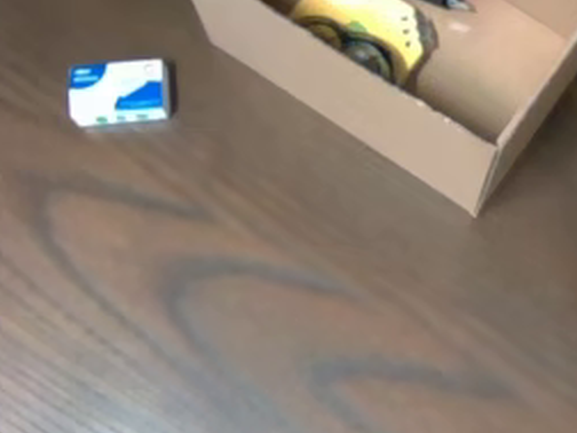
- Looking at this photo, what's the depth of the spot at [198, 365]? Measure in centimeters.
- 41.4 cm.
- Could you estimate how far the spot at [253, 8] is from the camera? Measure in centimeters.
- 37.8 cm.
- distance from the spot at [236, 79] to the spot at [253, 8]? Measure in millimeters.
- 90 mm.
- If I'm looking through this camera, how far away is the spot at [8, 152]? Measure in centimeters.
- 46.7 cm.
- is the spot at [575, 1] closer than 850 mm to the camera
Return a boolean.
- True
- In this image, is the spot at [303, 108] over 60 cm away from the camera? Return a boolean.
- False
